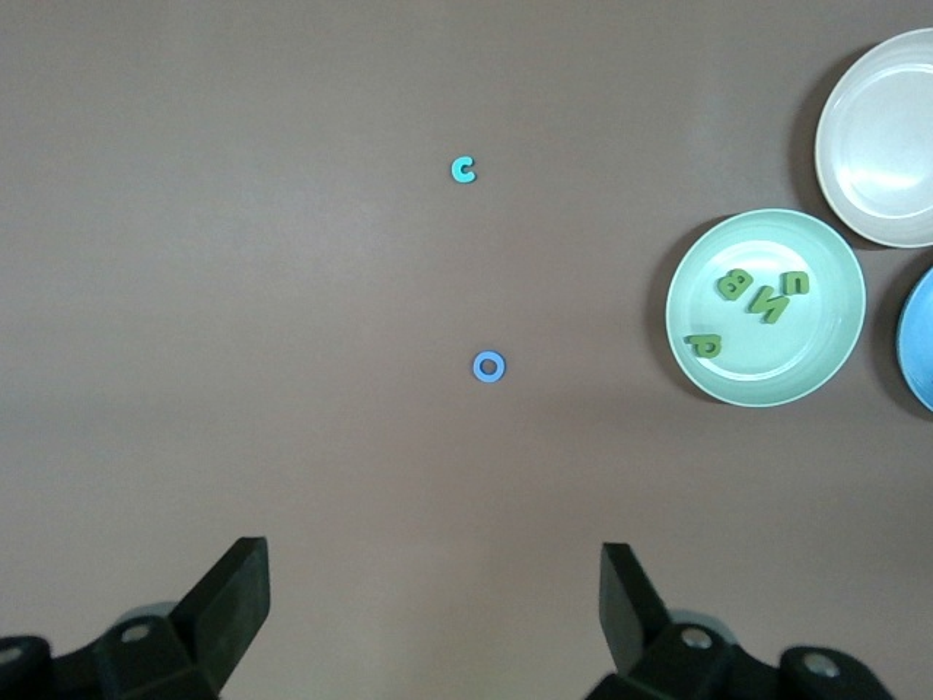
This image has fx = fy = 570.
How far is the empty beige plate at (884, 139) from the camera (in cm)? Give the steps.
Physical size ≈ 17.8 cm
Opposite edges: (873, 48), (873, 241)
Apparent size = 241 - 48 = 193 px
Distance = focal length · physical size / apparent size = 570 · 17.8 / 193 = 52.6 cm
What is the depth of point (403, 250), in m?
0.582
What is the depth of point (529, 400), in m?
0.606
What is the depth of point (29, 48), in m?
0.556
